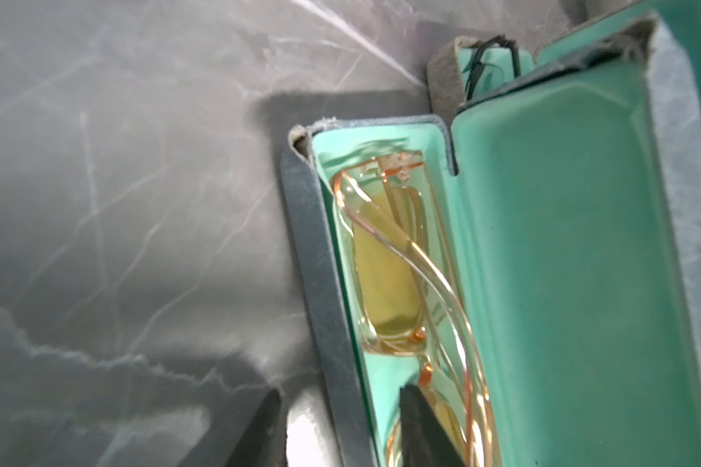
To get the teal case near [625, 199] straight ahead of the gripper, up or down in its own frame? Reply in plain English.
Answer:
To aim directly at the teal case near [625, 199], the end effector must shift, in its own frame, up.
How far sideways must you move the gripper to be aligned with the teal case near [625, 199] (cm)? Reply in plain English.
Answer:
The left/right gap between the gripper fingers and the teal case near [625, 199] measures 6.1cm to the right.
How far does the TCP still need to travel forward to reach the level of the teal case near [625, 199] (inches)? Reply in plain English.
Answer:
The gripper's remaining advance to be level with the teal case near [625, 199] is 0.4in.
